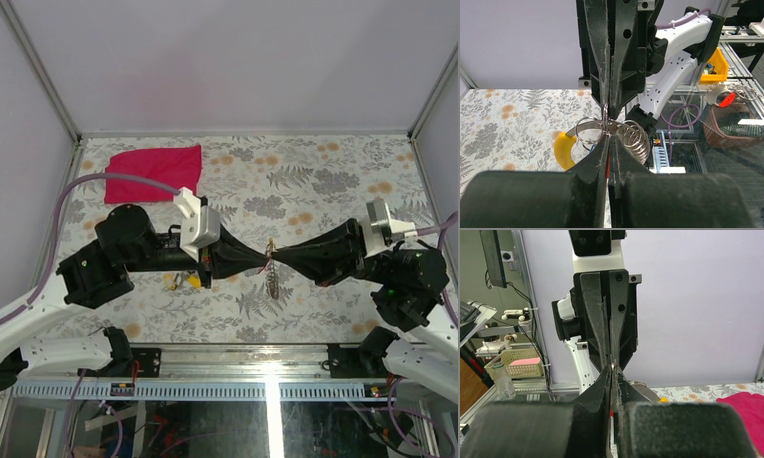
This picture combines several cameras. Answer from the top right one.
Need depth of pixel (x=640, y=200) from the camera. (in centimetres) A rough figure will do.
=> Pixel (x=640, y=200) sits about 3 cm away.
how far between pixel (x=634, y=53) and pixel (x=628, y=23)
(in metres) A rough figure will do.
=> My estimate is 0.03 m.
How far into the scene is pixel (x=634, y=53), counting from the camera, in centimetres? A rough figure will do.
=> Roughly 19 cm.
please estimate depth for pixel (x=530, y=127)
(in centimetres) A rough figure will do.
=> Estimated at 68 cm.
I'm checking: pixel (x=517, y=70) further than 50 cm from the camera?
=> Yes.
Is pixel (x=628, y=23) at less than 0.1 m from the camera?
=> No.
